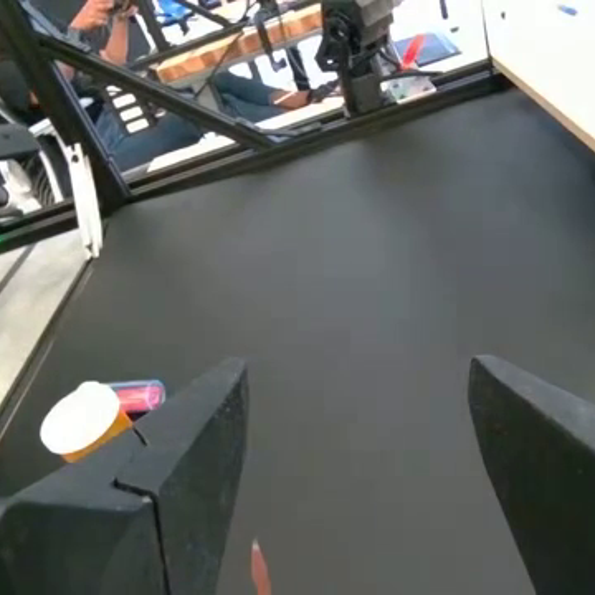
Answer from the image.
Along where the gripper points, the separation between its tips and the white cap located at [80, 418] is 17.1 cm.
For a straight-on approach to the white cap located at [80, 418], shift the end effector 15.3 cm to the left and 12.4 cm down.
